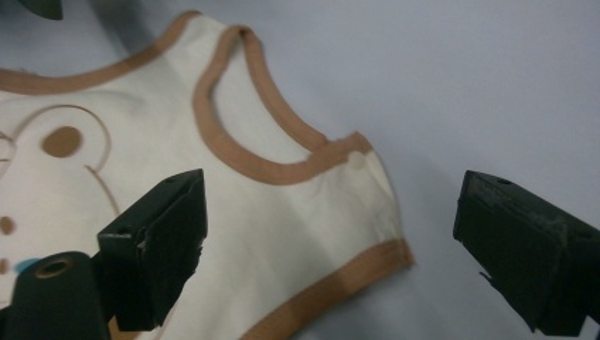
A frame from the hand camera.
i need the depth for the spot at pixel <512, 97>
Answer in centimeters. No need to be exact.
17 centimeters
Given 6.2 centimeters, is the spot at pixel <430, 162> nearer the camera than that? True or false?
false
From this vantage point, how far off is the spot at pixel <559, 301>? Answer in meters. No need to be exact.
0.06 meters
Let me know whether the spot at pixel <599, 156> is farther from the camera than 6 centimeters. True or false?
true
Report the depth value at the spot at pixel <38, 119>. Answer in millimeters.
187 millimeters
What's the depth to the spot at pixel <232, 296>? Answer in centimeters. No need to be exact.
13 centimeters
